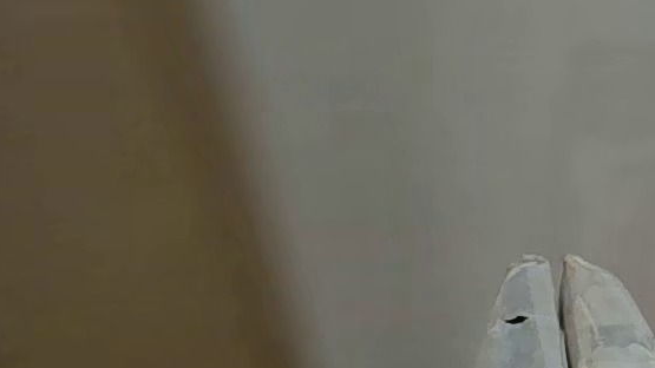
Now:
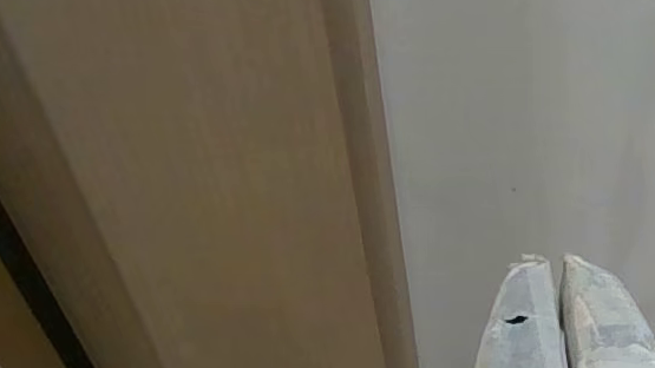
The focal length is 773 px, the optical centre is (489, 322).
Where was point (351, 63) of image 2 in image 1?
[203, 112]
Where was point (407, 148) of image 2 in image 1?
[290, 188]
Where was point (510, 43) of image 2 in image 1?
[386, 74]
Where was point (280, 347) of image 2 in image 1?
out of view
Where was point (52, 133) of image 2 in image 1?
out of view
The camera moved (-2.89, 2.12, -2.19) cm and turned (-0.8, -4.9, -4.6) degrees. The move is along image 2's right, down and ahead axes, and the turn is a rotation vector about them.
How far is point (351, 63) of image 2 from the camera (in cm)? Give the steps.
In image 1: (203, 112)
Lens distortion: small
Without the rotation = (203, 112) rotated by (0.8, 4.9, 4.6) degrees = (293, 87)
Parallax in x = 293 - 351 = -58 px
Pixels from centre = 293 - 489 = -196 px
Depth = (focal length · move right - pixels from centre · move ahead) / parallax = (773 · (-2.89) - (-196) · (-2.19)) / (-58) = (-2233.97 - 429.24) / (-58) = -2663.21 / (-58) = 45.9 cm
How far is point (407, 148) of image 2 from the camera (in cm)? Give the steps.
In image 1: (290, 188)
Lens distortion: small
Without the rotation = (290, 188) rotated by (0.8, 4.9, 4.6) degrees = (370, 167)
Parallax in x = 370 - 407 = -37 px
Pixels from centre = 370 - 489 = -119 px
Depth = (focal length · move right - pixels from centre · move ahead) / parallax = (773 · (-2.89) - (-119) · (-2.19)) / (-37) = (-2233.97 - 260.61) / (-37) = -2494.58 / (-37) = 67.4 cm
